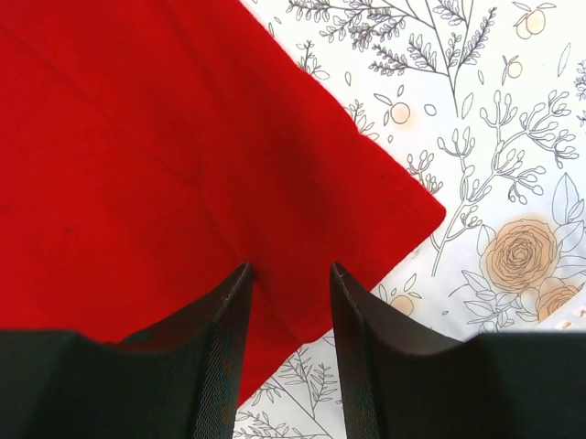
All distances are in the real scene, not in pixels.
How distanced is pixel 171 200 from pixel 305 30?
0.300ft

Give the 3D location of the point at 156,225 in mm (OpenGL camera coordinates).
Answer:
(-61, -1, -159)

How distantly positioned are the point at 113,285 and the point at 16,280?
1.64 inches

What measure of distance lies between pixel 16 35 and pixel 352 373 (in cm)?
17.1

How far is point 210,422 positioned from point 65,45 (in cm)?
14.8

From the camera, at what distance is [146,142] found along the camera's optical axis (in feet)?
0.493

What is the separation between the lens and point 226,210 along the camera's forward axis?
15.9 centimetres

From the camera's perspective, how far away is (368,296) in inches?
4.12

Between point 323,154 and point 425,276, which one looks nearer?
point 323,154

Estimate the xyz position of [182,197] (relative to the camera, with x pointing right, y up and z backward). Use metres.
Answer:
(-0.048, 0.012, -0.157)

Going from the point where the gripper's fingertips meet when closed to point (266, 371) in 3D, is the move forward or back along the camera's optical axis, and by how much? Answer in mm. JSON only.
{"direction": "forward", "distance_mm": 31}

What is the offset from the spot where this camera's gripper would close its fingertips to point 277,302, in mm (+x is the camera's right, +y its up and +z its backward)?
(-6, -18, -20)

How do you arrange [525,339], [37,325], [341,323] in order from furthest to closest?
1. [37,325]
2. [341,323]
3. [525,339]

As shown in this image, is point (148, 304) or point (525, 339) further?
point (148, 304)

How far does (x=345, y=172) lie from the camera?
0.157 metres

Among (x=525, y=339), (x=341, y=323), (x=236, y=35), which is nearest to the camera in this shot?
(x=525, y=339)

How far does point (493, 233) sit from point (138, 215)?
0.550ft

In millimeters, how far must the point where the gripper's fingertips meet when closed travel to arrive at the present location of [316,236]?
23

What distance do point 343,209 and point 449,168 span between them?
54mm

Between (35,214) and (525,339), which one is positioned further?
(35,214)

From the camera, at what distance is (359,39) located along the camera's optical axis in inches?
5.91

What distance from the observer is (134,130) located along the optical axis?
0.489ft

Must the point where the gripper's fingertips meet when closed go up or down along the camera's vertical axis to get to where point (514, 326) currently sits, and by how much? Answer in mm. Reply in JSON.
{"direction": "down", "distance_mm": 36}

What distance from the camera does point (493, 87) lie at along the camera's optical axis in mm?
159

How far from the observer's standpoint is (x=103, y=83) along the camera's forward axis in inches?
5.66

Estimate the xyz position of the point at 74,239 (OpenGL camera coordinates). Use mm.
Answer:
(-96, -7, -157)

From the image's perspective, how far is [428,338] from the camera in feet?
0.240
